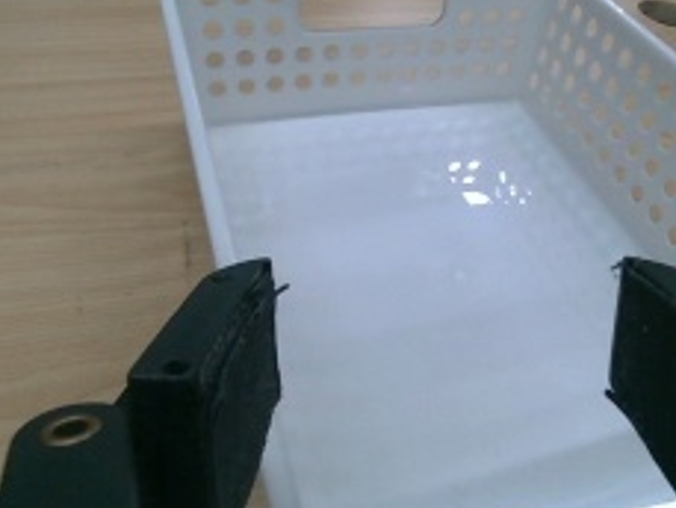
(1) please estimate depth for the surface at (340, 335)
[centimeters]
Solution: Maybe 25.5 cm.
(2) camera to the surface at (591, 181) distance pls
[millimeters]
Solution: 327 mm or so.
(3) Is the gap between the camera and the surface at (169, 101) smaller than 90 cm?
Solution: yes
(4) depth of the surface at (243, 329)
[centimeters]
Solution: The depth is 8.4 cm.
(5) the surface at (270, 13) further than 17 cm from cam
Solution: yes
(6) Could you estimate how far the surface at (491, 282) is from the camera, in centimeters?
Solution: Around 28.0 cm.
